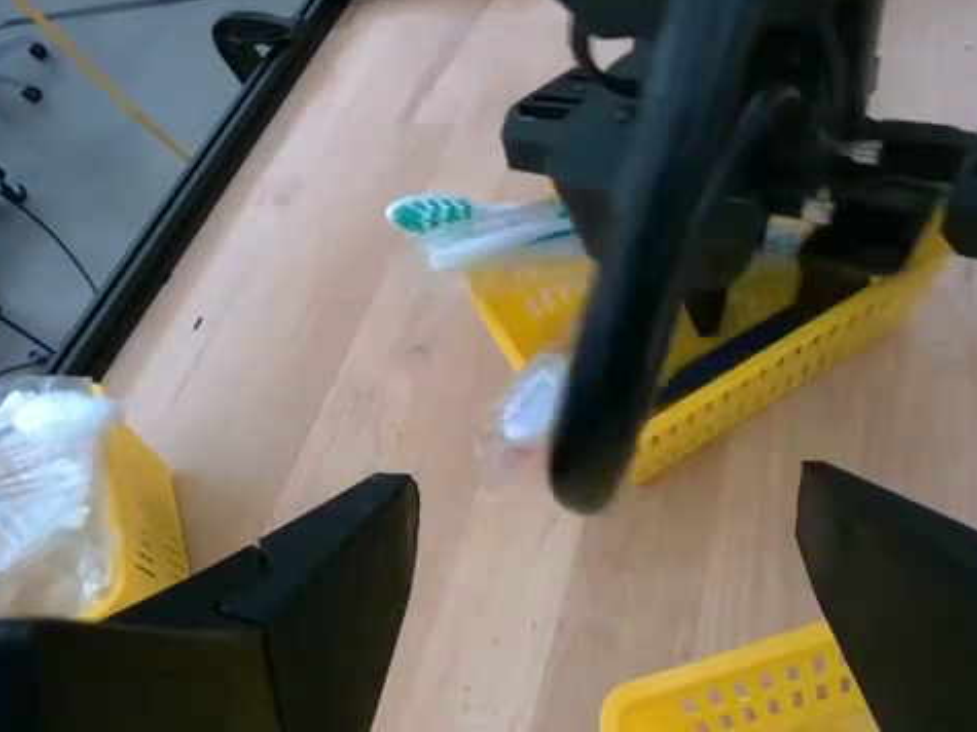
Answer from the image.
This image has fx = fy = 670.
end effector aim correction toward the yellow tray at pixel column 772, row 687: 1.9 in to the right and 3.1 in down.
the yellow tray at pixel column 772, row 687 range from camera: 6.6 in.
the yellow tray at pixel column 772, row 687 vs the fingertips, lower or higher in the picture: Lower.
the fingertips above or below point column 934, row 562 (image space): Above.
